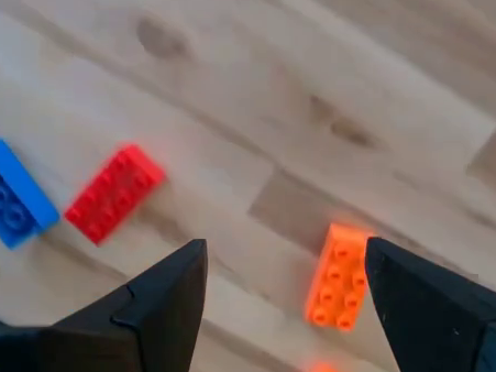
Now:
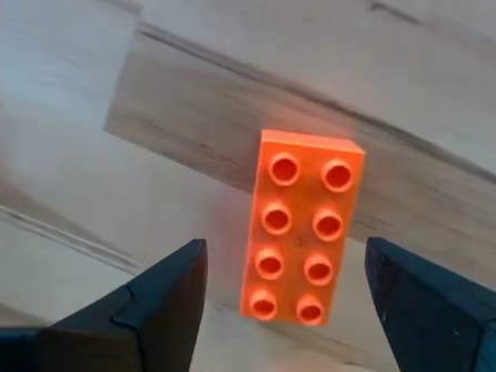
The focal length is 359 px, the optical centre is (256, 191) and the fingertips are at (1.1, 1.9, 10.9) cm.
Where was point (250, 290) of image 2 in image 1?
[314, 308]
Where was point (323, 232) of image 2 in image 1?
[356, 284]
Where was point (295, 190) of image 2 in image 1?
[345, 262]
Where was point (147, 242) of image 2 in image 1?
[258, 277]
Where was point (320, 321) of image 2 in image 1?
[349, 329]
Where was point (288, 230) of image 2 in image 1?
[339, 281]
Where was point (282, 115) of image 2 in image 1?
[341, 219]
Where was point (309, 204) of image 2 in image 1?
[351, 269]
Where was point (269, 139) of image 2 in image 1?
[334, 232]
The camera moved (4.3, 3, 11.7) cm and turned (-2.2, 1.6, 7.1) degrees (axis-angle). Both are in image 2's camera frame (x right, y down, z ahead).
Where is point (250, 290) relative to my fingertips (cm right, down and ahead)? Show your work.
Match in image 1: (314, 308)
Lens distortion: small
Corrected for the turn = (314, 308) rotated by (2.2, -1.6, -7.1) degrees = (316, 285)
Disparity in x = 316 - 250 = 66 px
Pixels from centre = 316 - 256 = 60 px
Depth = (focal length * move right - pixels from centre * move ahead) / disparity = (359 * 4.3 - 60 * 11.7) / 66 = (1543.7 - 702) / 66 = 841.7 / 66 = 12.8 cm
Right of the camera = (x - centre x) * depth / focal length = (250 - 256) * 12.8 / 359 = -0.2 cm
Down from the camera = (y - centre y) * depth / focal length = (290 - 191) * 12.8 / 359 = 3.5 cm
From the fingertips = (right, down, depth) - fingertips = (-0.2, 3.5, 12.8) - (1.1, 1.9, 10.9) = (-1.3, 1.6, 1.9) cm
Between the fingers? no
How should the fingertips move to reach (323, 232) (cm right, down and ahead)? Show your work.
Match in image 1: (356, 284)
Lens distortion: small, but the point shifts too little to triangulate reliably
Depth ≈ 10.9 cm
Right of the camera = (x - centre x) * depth / focal length = (323 - 256) * 10.9 / 359 = 2.0 cm
Down from the camera = (y - centre y) * depth / focal length = (232 - 191) * 10.9 / 359 = 1.2 cm
From the fingertips = (right, down, depth) - fingertips = (2.0, 1.2, 10.9) - (1.1, 1.9, 10.9) = (0.9, -0.7, 0.0) cm
Between the fingers? yes
